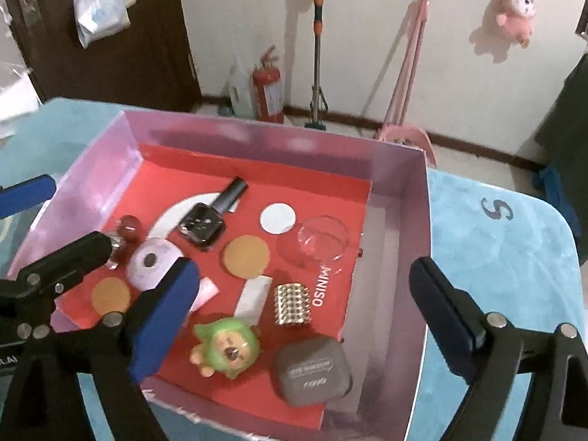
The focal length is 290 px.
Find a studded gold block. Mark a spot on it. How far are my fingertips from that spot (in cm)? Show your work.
Where the fingertips would meet: at (305, 260), depth ≈ 12.9 cm
Studded gold block: at (291, 304), depth ≈ 18.7 cm
Forward = object depth - fingertip depth = 18.7 - 12.9 = 5.8 cm
Right of the fingertips ≈ -0.9 cm
Down from the fingertips ≈ 4.9 cm
Total distance = sqrt(forward^2 + right^2 + down^2) = sqrt(5.8^2 + (-0.9)^2 + 4.9^2) = 7.6 cm
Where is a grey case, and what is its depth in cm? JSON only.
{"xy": [310, 370], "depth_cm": 16.0}
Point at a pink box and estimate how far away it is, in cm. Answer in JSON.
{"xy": [416, 231], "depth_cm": 20.2}
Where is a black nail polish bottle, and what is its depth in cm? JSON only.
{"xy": [208, 217], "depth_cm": 23.8}
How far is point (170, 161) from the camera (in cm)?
28.9
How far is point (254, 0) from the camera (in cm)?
103.4
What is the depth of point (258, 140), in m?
0.256
